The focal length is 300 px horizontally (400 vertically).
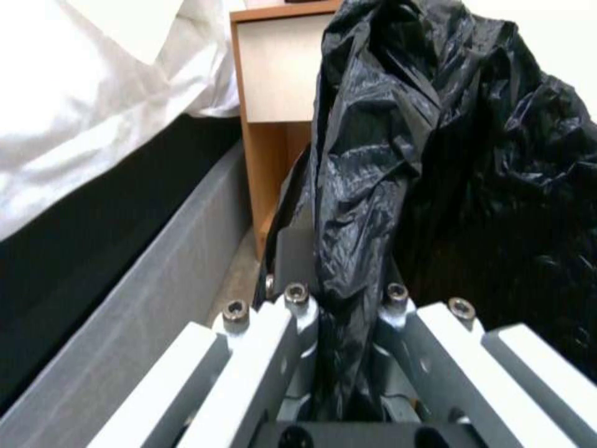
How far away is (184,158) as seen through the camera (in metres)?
0.600

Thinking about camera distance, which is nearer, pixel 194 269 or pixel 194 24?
pixel 194 24

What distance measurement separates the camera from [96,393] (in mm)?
382

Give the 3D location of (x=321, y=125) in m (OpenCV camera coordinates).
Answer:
(0.009, -0.029, 0.120)

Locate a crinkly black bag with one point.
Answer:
(466, 156)

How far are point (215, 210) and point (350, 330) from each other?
2.033 ft

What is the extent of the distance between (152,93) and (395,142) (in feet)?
1.292

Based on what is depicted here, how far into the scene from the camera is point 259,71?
0.603 meters

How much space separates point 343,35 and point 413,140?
0.140ft

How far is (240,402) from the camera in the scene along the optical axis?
6.5 cm

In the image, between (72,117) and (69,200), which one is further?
(69,200)

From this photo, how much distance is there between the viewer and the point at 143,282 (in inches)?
18.55

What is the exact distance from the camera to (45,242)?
1.108ft

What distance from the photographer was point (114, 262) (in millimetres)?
439

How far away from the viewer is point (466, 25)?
0.465 feet

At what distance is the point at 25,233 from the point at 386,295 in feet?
1.263

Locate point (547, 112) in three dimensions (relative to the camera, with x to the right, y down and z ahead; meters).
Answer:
(0.124, -0.041, 0.148)

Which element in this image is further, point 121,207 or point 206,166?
point 206,166
